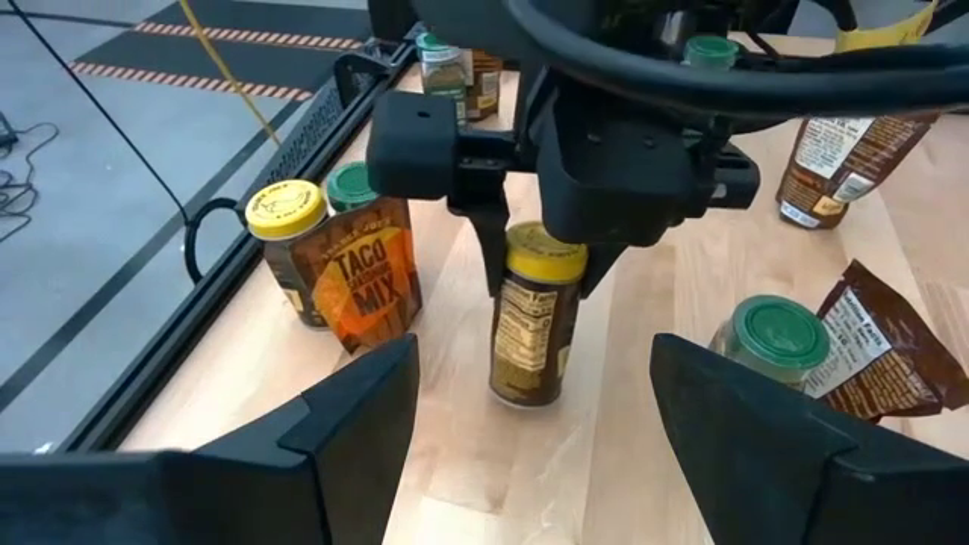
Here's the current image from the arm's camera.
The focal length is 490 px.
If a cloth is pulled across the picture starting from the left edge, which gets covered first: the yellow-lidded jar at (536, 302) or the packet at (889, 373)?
the yellow-lidded jar
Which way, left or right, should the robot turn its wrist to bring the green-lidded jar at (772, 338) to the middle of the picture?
right
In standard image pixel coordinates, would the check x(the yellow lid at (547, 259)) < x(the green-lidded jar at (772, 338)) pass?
yes
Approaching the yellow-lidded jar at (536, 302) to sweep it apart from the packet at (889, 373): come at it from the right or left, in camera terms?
right
